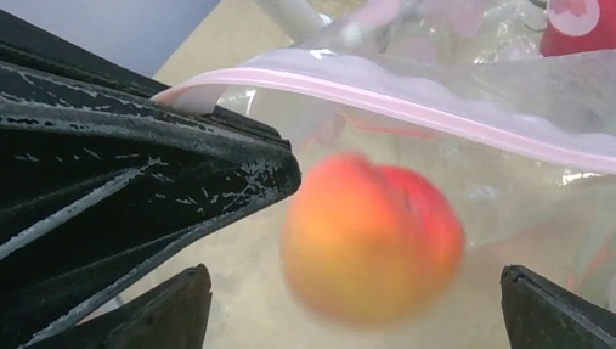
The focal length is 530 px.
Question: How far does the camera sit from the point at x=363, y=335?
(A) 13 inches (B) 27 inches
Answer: (A) 13 inches

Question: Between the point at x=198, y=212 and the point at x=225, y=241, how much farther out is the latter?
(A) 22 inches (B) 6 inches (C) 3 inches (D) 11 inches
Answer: (D) 11 inches

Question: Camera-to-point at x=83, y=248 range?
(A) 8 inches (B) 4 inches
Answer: (B) 4 inches

